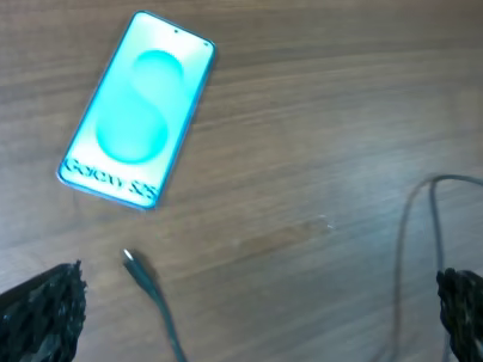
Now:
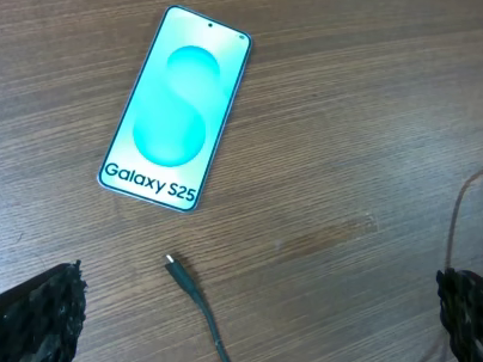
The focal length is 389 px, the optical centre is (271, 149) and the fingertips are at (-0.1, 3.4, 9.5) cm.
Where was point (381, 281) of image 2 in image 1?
[336, 281]
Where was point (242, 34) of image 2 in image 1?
[206, 41]
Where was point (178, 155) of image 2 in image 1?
[140, 154]
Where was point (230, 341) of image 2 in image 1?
[186, 339]
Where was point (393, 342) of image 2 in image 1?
[347, 341]
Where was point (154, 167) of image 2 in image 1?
[116, 165]
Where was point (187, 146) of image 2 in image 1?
[150, 145]
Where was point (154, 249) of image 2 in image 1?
[112, 246]
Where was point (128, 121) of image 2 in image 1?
[90, 119]
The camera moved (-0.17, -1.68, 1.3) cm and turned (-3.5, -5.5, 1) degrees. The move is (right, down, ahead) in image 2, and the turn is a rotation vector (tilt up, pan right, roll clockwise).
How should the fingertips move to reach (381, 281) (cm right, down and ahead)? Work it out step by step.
In image 1: (336, 281)
Lens distortion: small
Corrected for the turn = (336, 281) rotated by (3.5, 5.5, -1) degrees = (376, 256)
Disparity in y = 256 - 281 = -25 px
Pixels from centre = 256 - 149 = 107 px
Depth = (focal length * move down - pixels from centre * move ahead) / disparity = (389 * (-1.68) - 107 * 1.3) / (-25) = (-653.52 - 139.1) / (-25) = -792.62 / (-25) = 31.7 cm
Right of the camera = (x - centre x) * depth / focal length = (381 - 271) * 31.7 / 389 = 9.0 cm
Down from the camera = (y - centre y) * depth / focal length = (281 - 149) * 31.7 / 389 = 10.8 cm
From the fingertips = (right, down, depth) - fingertips = (9.0, 10.8, 31.7) - (-0.1, 3.4, 9.5) = (9.1, 7.4, 22.2) cm
Would the fingertips close on that exact spot? no
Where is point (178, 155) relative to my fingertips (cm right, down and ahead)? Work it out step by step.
In image 1: (140, 154)
Lens distortion: small
Corrected for the turn = (140, 154) rotated by (3.5, 5.5, -1) degrees = (180, 132)
Disparity in y = 132 - 155 = -23 px
Pixels from centre = 132 - 149 = -17 px
Depth = (focal length * move down - pixels from centre * move ahead) / disparity = (389 * (-1.68) - (-17) * 1.3) / (-23) = (-653.52 - (-22.1)) / (-23) = -631.42 / (-23) = 27.5 cm
Right of the camera = (x - centre x) * depth / focal length = (178 - 271) * 27.5 / 389 = -6.6 cm
Down from the camera = (y - centre y) * depth / focal length = (155 - 149) * 27.5 / 389 = 0.4 cm
From the fingertips = (right, down, depth) - fingertips = (-6.6, 0.4, 27.5) - (-0.1, 3.4, 9.5) = (-6.5, -3.0, 18.0) cm
Would the fingertips close on that exact spot? no
